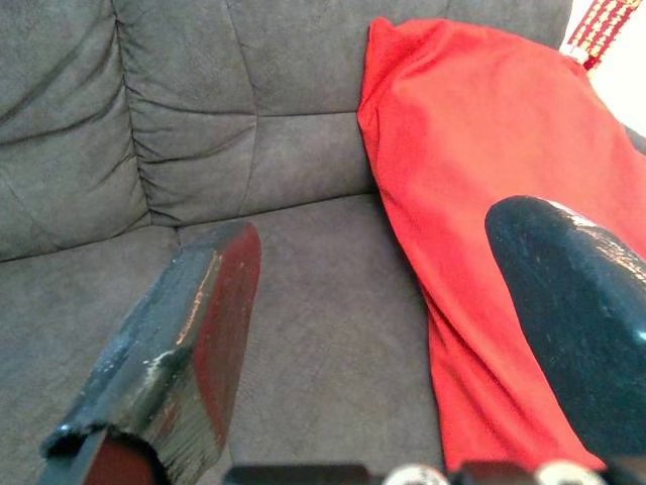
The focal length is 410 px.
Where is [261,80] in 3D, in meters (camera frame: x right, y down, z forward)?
(-0.072, -0.184, 0.490)

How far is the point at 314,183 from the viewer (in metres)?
0.57

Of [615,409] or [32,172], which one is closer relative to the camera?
[615,409]

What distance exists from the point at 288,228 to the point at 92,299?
24.1 centimetres

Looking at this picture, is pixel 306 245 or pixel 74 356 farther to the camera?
pixel 306 245

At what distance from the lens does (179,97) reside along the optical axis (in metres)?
0.47

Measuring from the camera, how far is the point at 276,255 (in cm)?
51.1

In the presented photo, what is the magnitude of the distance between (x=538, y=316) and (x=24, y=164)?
20.29 inches

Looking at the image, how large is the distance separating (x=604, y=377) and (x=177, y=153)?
50.8 cm

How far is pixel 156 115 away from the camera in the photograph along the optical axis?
1.566 feet

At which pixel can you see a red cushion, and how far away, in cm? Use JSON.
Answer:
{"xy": [474, 152], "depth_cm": 46.0}

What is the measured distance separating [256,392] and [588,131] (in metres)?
0.49

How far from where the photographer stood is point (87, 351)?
0.39 metres

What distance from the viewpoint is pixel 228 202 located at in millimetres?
546

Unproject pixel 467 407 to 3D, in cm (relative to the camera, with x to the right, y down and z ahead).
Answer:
(12.6, 15.1, 35.2)

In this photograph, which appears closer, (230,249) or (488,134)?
(230,249)

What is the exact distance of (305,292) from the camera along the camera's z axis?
469 mm

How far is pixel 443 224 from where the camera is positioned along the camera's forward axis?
43.1cm
